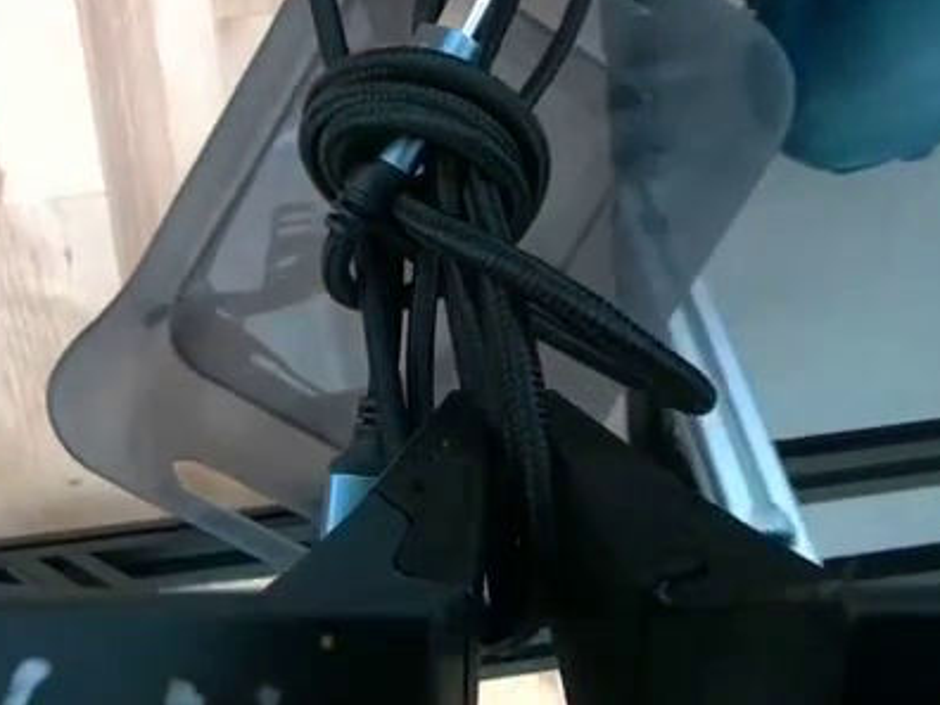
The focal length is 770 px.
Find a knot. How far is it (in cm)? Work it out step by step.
Position in the image: (395, 93)
Endpoints: (316, 188), (544, 142)
Span in pixels = sqrt((544 - 316)^2 + (188 - 142)^2) = 233 px
Actual span ≈ 3.3 cm
Depth = focal length * actual span / span in pixels = 770 * 3.3 / 233 = 10.9 cm
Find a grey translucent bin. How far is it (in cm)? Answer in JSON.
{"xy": [212, 378], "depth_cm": 29.9}
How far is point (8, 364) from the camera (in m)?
0.290
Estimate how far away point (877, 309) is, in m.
0.323
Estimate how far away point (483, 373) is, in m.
0.097
